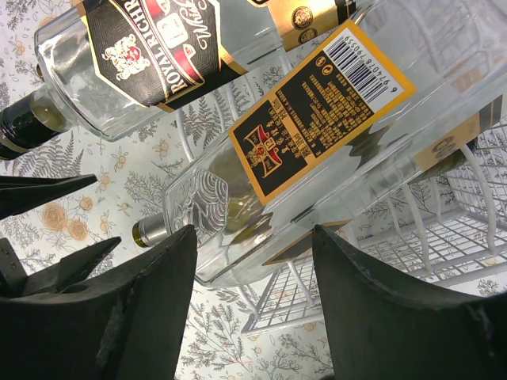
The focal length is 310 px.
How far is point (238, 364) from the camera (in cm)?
37.8
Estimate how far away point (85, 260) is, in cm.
26.1
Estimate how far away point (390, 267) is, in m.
0.092
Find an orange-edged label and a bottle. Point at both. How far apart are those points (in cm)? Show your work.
Orange-edged label: pixel (345, 85), depth ≈ 12.3 cm
Bottle: pixel (254, 217), depth ≈ 14.1 cm
Gap across the image ≈ 6.5 cm
Depth gap = 14.1 − 12.3 = 1.8 cm
Total distance = √(gap across the image² + depth gap²) = √(6.5² + 1.8²) = 6.7 cm
